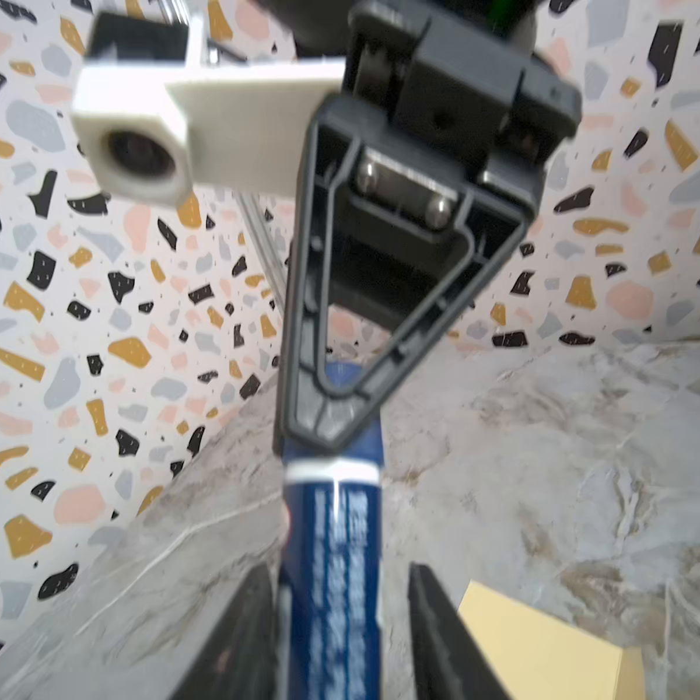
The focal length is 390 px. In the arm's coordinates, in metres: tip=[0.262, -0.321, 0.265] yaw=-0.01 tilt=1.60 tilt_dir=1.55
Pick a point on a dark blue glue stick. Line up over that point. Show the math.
Dark blue glue stick: pixel (332, 546)
Spot straight below the gripper: (340, 596)
Gap right in the image: about 0.003 m
Gap up in the image: about -0.001 m
Image right, in the arm's axes = (cos(yaw), sin(yaw)) = (cos(-0.01), sin(-0.01)) = (1.000, -0.010)
Image up, in the arm's axes = (-sin(yaw), cos(yaw)) = (0.010, 1.000)
Move = gap right * image right + gap up * image up = 0.003 * (1.000, -0.010) + (-0.001) * (0.010, 1.000) = (0.003, -0.001) m
New position = tip + move = (0.262, -0.321) + (0.003, -0.001) = (0.265, -0.322) m
Distance to move = sqrt(0.003^2 + (-0.001)^2) = 0.003 m
Lined up to begin with (within 0.02 m)? 0.003 < 0.02, so yes
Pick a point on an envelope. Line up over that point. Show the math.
Envelope: pixel (542, 641)
Spot straight below the gripper: (340, 596)
Gap right in the image: about 0.078 m
Gap up in the image: about 0.117 m (measured in the arm's xy plane; from this camera angle, the point appears below the landing spot)
Image right, in the arm's axes = (cos(yaw), sin(yaw)) = (cos(-0.01), sin(-0.01)) = (1.000, -0.010)
Image up, in the arm's axes = (-sin(yaw), cos(yaw)) = (0.010, 1.000)
Move = gap right * image right + gap up * image up = 0.078 * (1.000, -0.010) + 0.117 * (0.010, 1.000) = (0.079, 0.116) m
New position = tip + move = (0.262, -0.321) + (0.079, 0.116) = (0.341, -0.205) m
Distance to move = sqrt(0.079^2 + 0.116^2) = 0.140 m
Lined up to begin with (within 0.02 m)? 0.140 >= 0.02, so no
